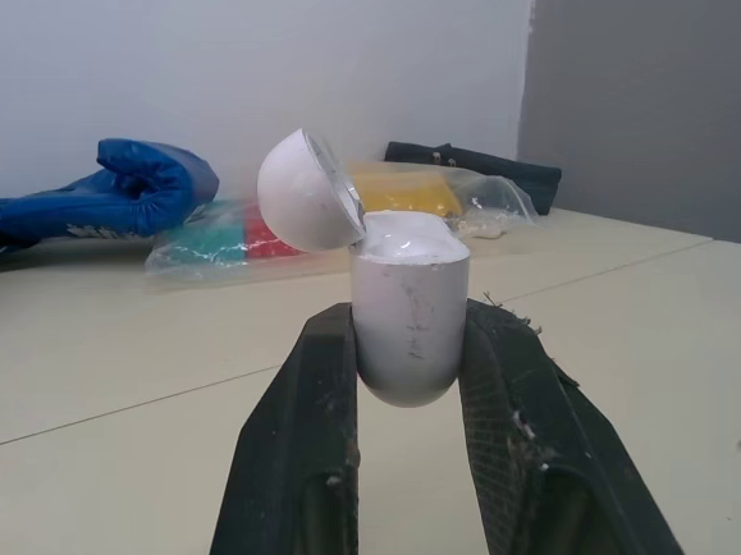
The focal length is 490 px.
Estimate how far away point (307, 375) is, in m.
0.069
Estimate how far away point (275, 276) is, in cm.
42.8
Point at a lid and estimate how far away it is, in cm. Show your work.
Location: (310, 207)
Edges: (279, 144), (331, 248)
Span in pixels = sqrt((331 - 279)^2 + (248 - 144)^2) = 116 px
True span: about 1.9 cm
Depth = focal length * true span / span in pixels = 490 * 1.9 / 116 = 8.0 cm
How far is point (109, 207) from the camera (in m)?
0.493
